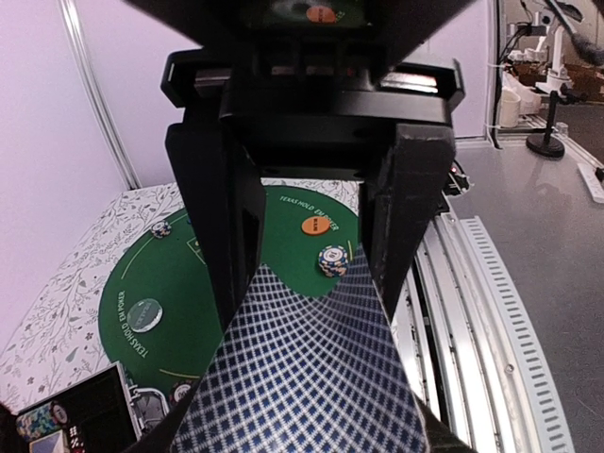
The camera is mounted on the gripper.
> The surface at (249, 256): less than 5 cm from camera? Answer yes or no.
No.
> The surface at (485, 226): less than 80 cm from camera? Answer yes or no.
Yes.
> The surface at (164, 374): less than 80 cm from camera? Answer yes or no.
Yes.
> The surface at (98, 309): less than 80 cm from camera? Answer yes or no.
Yes.
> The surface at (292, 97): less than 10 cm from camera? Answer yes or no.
Yes.
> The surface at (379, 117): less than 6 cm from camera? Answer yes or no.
No.
